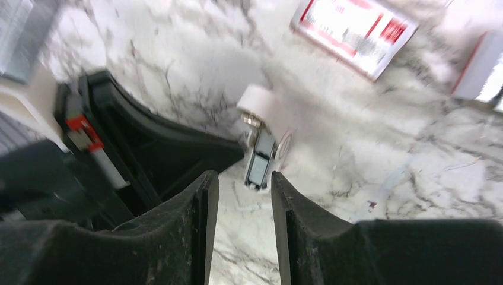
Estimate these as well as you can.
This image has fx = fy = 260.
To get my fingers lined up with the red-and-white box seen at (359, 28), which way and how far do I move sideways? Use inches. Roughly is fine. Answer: Right by 3 inches
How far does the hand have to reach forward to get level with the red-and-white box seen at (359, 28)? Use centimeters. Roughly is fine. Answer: 7 centimeters
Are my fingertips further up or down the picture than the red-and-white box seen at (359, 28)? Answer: Down
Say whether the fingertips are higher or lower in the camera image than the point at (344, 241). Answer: Higher
